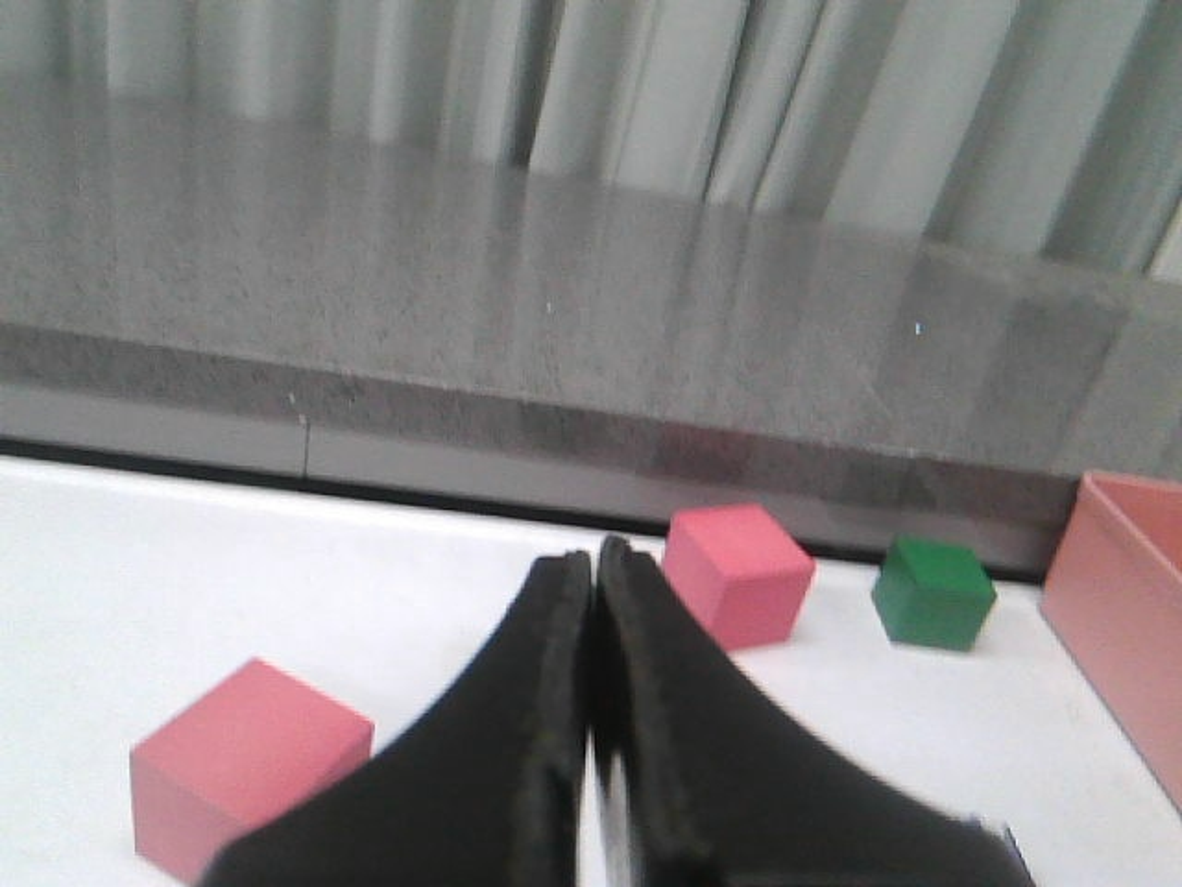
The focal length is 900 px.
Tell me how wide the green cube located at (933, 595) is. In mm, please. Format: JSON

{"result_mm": 67}

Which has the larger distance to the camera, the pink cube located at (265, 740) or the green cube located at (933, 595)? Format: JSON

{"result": "green cube"}

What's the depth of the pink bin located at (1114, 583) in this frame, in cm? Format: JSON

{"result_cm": 53.0}

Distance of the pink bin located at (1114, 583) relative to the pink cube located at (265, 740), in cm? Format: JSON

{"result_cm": 46.6}

